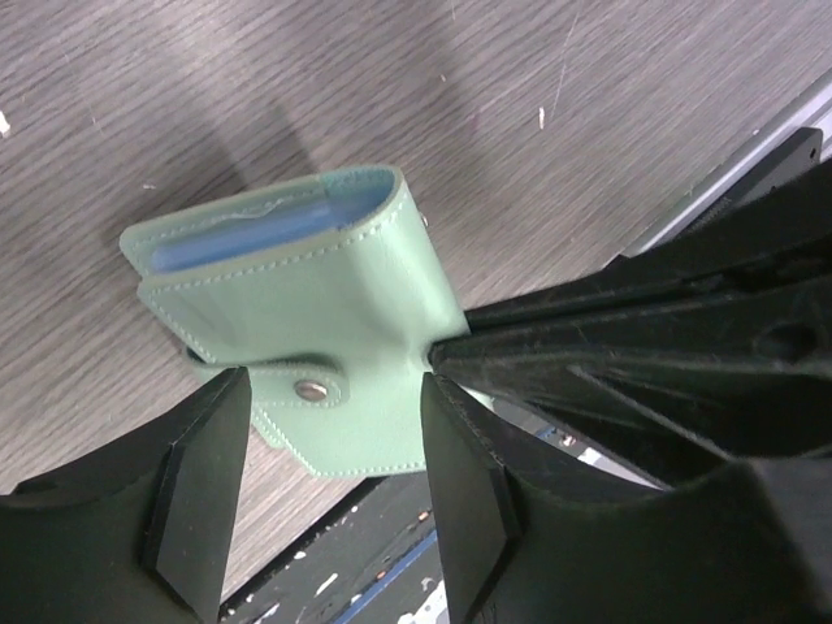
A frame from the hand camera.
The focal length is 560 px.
How far from the camera would you say the sage-green card holder at (295, 285) is in cm?
13.3
How much left-right adjustment before the fingers are lined up with the sage-green card holder at (295, 285) in cm? Use signs: + is right.
-0.8
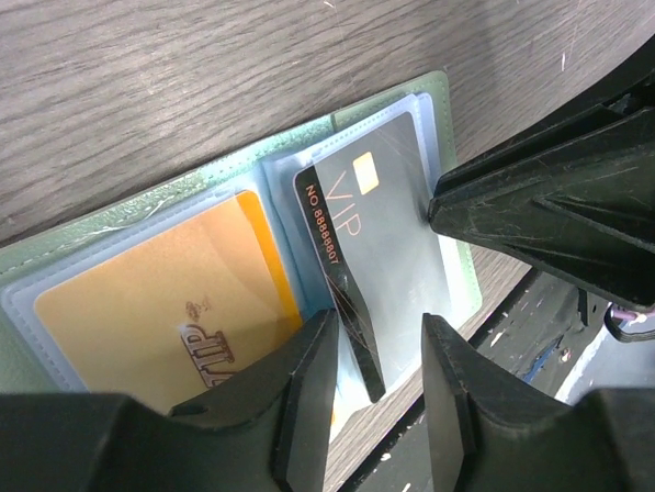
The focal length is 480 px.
How far from the camera would you say the orange VIP card at (161, 321) is in cm?
11.5
How much left-right adjustment before the fingers are lined up with the orange VIP card at (161, 321) in cm? Count right as positive.
-5.2
